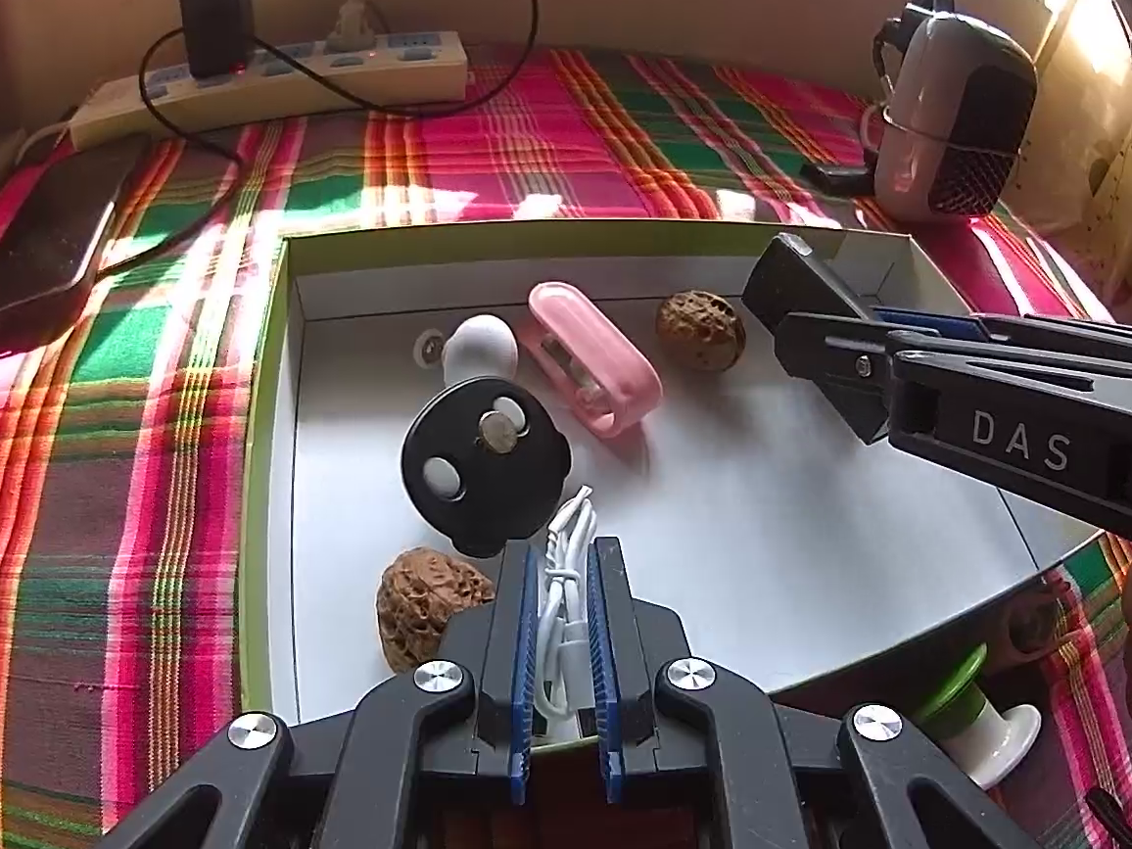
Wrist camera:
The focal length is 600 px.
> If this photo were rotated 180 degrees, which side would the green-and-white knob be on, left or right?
left
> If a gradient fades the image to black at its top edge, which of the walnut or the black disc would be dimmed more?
the black disc
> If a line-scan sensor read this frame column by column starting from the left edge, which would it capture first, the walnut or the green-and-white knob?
the walnut
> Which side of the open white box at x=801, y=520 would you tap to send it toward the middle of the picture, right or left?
right
